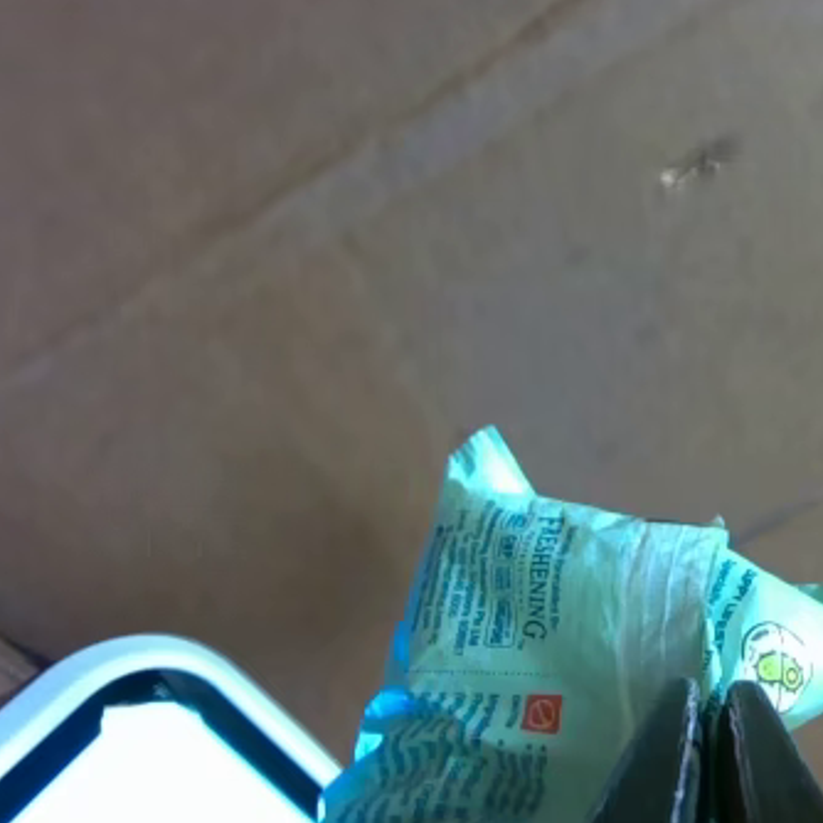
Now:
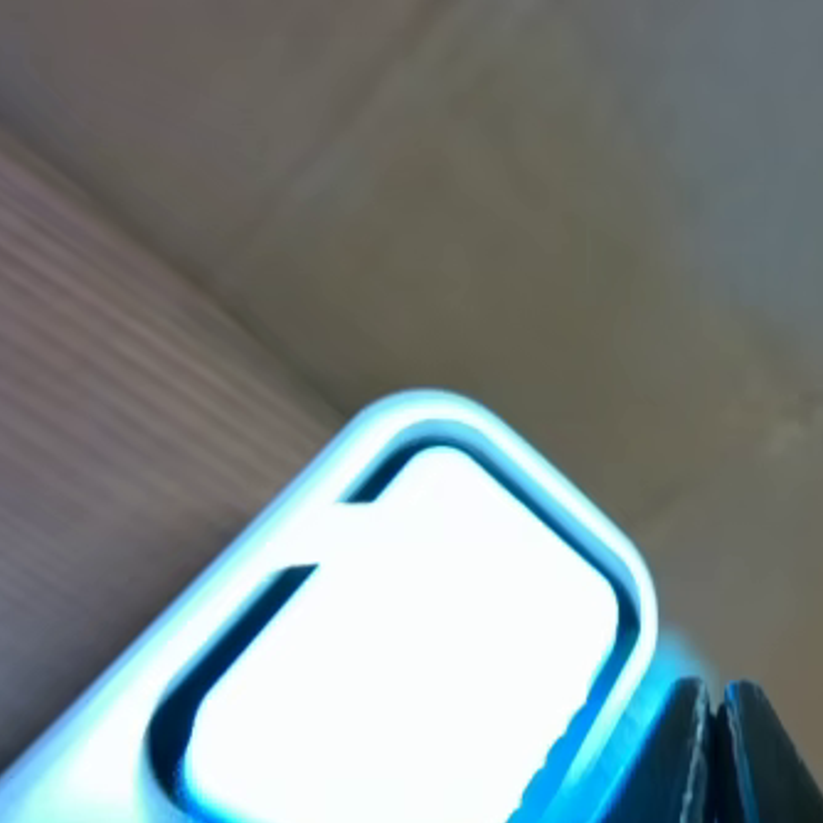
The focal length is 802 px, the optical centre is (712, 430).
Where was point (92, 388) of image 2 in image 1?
out of view
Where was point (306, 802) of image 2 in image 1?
out of view
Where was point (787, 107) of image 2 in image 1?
[568, 373]
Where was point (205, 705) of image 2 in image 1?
out of view
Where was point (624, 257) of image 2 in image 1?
[394, 491]
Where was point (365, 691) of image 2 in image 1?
out of view
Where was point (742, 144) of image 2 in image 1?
[524, 399]
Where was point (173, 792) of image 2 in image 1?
out of view
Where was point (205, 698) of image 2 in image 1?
out of view
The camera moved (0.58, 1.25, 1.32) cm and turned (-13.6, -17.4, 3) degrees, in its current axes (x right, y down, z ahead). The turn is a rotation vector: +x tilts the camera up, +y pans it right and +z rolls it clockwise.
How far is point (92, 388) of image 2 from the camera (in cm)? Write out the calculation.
Same point in image 1: out of view, so can't triangulate
Depth by eye ≈ 20.5 cm
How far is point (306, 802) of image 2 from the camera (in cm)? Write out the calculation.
Same point in image 1: out of view, so can't triangulate
Depth by eye ≈ 13.6 cm
